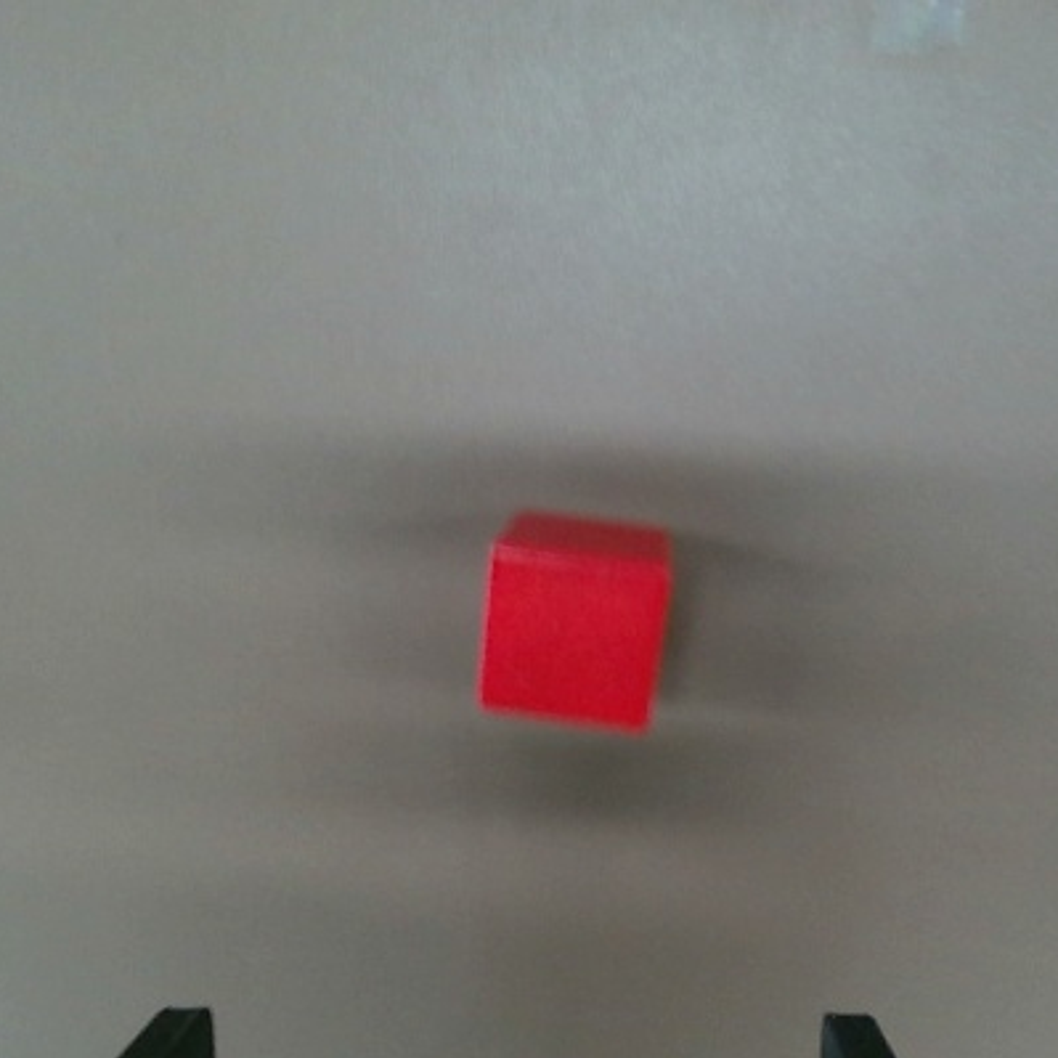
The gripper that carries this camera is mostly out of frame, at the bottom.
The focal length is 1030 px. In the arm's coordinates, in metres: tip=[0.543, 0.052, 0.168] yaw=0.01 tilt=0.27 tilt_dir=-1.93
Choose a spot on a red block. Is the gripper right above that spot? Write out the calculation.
Red block: at (582, 621)
Spot straight below the gripper: (593, 715)
Offset right in the picture ≈ -0.003 m
Offset up in the picture ≈ 0.027 m
Picture right, in the arm's axes = (cos(yaw), sin(yaw)) = (cos(0.01), sin(0.01)) = (1.000, 0.010)
Picture up, in the arm's axes = (-sin(yaw), cos(yaw)) = (-0.010, 1.000)
Move = offset right * picture right + offset up * picture up = -0.003 * (1.000, 0.010) + 0.027 * (-0.010, 1.000) = (-0.003, 0.027) m
Goal = tip + move = (0.543, 0.052) + (-0.003, 0.027) = (0.540, 0.079) m
Length of the move = sqrt((-0.003)^2 + 0.027^2) = 0.027 m
Lined up (within 0.02 m)? 0.027 >= 0.02, so no
